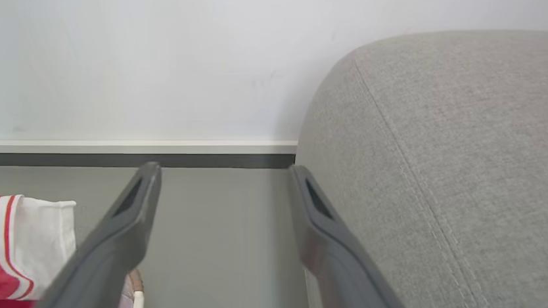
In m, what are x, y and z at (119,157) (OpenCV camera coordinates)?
(-0.320, 0.008, 0.627)

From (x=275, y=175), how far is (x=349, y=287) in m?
0.599

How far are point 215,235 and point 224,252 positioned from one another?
3.7 cm

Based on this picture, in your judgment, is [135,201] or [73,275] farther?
[135,201]

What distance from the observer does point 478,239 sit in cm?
18.4

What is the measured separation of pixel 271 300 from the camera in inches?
18.78

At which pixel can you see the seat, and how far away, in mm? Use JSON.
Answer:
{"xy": [497, 167], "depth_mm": 209}

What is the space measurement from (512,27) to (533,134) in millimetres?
388

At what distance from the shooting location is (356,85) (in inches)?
12.76

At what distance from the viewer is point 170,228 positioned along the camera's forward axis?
549 mm

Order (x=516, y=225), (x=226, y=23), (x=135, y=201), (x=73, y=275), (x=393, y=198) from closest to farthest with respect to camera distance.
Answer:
(x=73, y=275) → (x=135, y=201) → (x=516, y=225) → (x=393, y=198) → (x=226, y=23)

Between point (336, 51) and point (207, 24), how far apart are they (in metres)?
0.202

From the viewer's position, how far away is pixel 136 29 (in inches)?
18.25

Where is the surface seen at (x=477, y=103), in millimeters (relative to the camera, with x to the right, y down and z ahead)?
(147, -37, 252)

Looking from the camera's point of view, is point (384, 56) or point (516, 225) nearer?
point (516, 225)

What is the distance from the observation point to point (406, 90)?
0.931ft

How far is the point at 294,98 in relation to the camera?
1.868 feet

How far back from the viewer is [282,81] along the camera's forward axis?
0.544 m
